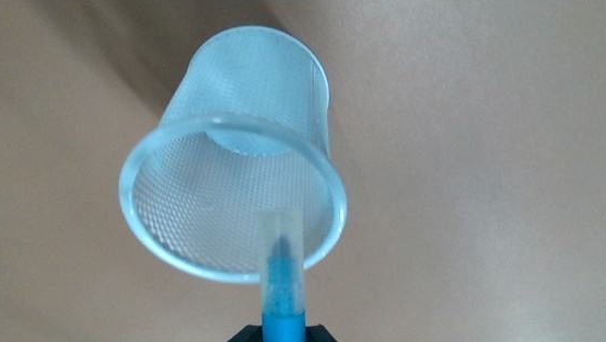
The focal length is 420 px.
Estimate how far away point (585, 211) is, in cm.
30.4
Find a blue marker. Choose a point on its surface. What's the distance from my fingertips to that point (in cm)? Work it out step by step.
Where the fingertips would meet: pixel (285, 341), depth ≈ 16.4 cm
Blue marker: pixel (282, 229), depth ≈ 14.3 cm
Ahead = object depth − fingertip depth = 14.3 − 16.4 = -2.1 cm
Right of the fingertips ≈ 0.0 cm
Down from the fingertips ≈ -4.5 cm
Straight-line distance = √(ahead² + right² + down²) = √((-2.1)² + 0.0² + (-4.5)²) = 5.0 cm
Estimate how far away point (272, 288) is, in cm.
14.2
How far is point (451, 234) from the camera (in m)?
0.316
